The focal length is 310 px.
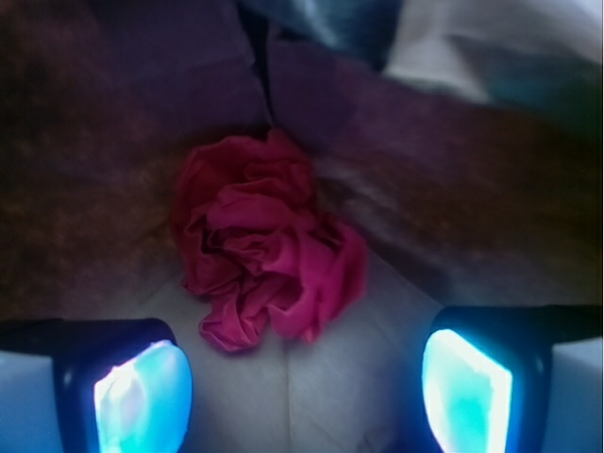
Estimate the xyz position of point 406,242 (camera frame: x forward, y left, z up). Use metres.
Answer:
(0.111, -0.043, -0.004)

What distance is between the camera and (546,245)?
0.09 meters

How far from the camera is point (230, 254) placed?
0.09 m

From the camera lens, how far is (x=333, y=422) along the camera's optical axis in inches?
3.58

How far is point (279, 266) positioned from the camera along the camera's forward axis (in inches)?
3.11

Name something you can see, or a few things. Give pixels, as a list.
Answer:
- red paper (263, 245)

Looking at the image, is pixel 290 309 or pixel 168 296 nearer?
pixel 290 309

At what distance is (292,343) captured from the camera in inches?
4.00

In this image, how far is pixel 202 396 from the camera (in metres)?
0.10

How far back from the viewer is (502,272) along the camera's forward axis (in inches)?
3.97

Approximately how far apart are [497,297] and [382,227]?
0.04 metres

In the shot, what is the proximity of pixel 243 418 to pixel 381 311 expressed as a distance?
0.182 feet

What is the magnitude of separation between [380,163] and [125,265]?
0.304 feet

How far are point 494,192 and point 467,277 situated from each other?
3.0 cm

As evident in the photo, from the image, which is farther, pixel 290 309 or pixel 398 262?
pixel 398 262

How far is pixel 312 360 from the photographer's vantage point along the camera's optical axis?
0.10m

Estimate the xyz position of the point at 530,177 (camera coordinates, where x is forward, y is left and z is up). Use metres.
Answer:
(0.089, -0.073, 0.016)
